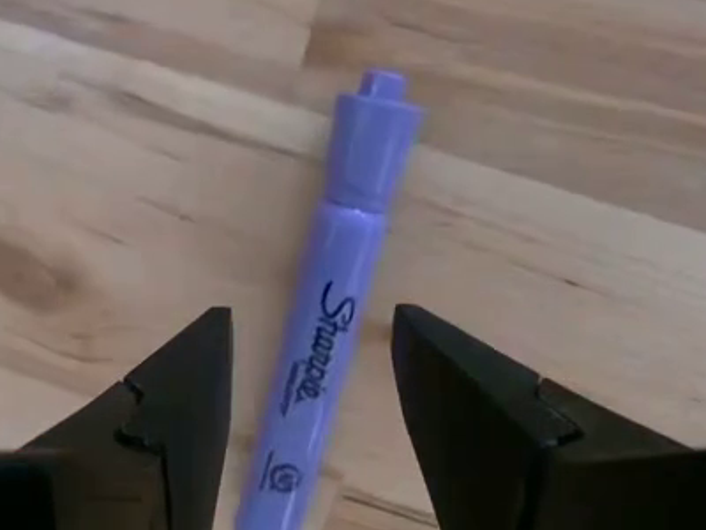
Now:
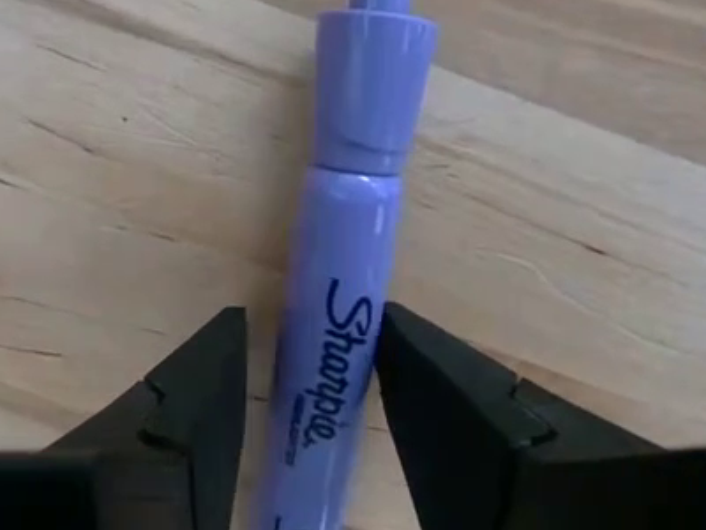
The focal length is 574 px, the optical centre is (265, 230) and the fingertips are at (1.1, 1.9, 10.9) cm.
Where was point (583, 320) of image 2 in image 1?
[567, 335]
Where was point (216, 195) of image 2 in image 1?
[269, 245]
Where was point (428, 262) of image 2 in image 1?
[442, 290]
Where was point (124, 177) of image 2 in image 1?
[205, 235]
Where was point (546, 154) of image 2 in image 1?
[525, 211]
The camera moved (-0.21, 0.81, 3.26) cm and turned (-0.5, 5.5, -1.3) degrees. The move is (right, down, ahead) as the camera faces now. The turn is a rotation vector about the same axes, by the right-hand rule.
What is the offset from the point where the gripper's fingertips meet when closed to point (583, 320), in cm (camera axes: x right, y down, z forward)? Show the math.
In image 1: (567, 335)
Lens distortion: small
Without the rotation = (567, 335) rotated by (0.5, -5.5, 1.3) degrees = (497, 331)
Shift in x = 497 - 583 = -86 px
Pixels from centre = 497 - 265 = 232 px
Depth = (focal length * move right - pixels from centre * move ahead) / shift = (574 * (-0.21) - 232 * 3.26) / (-86) = (-120.54 - 756.32) / (-86) = -876.86 / (-86) = 10.2 cm
Right of the camera = (x - centre x) * depth / focal length = (583 - 265) * 10.2 / 574 = 5.7 cm
Down from the camera = (y - centre y) * depth / focal length = (320 - 230) * 10.2 / 574 = 1.6 cm
Offset = (right, down, depth) - fingertips = (5.7, 1.6, 10.2) - (1.1, 1.9, 10.9) = (4.6, -0.3, -0.7) cm
Between the fingers? maybe
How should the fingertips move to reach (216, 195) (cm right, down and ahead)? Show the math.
In image 1: (269, 245)
Lens distortion: small
Without the rotation = (269, 245) rotated by (0.5, -5.5, 1.3) degrees = (213, 239)
Shift in y = 239 - 195 = 44 px
Pixels from centre = 239 - 230 = 9 px
Depth = (focal length * move down - pixels from centre * move ahead) / shift = (574 * 0.81 - 9 * 3.26) / 44 = (464.94 - 29.34) / 44 = 435.6 / 44 = 9.9 cm
Right of the camera = (x - centre x) * depth / focal length = (216 - 265) * 9.9 / 574 = -0.8 cm
Down from the camera = (y - centre y) * depth / focal length = (195 - 230) * 9.9 / 574 = -0.6 cm
Offset = (right, down, depth) - fingertips = (-0.8, -0.6, 9.9) - (1.1, 1.9, 10.9) = (-1.9, -2.5, -1.0) cm
Between the fingers? no
